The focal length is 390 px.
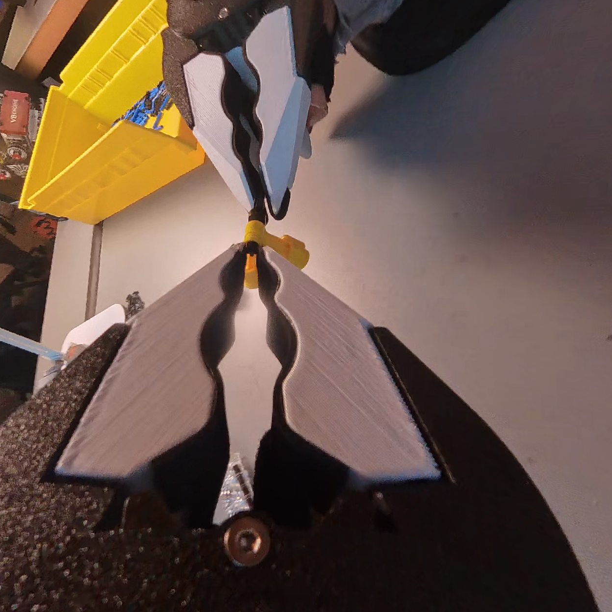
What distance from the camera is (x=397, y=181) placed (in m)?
0.280

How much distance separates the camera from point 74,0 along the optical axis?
0.506 meters

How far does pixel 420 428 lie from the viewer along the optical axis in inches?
3.00

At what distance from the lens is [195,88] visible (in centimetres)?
20.1

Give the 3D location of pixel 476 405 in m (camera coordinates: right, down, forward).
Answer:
(0.086, 0.051, 0.221)

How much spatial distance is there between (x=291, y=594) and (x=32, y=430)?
52mm

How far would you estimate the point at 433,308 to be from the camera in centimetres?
24.6

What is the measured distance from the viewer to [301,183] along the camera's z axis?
33.4 cm

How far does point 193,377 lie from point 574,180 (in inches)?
8.95

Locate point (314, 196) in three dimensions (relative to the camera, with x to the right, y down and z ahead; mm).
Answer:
(5, -90, 322)

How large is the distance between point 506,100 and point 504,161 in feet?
0.136

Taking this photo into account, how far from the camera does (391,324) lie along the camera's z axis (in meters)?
0.258

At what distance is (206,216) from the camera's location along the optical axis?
40.2cm

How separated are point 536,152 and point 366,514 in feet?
0.784

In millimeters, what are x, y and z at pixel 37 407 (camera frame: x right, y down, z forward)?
(-51, 19, 70)

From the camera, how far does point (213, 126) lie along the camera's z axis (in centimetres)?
19.3
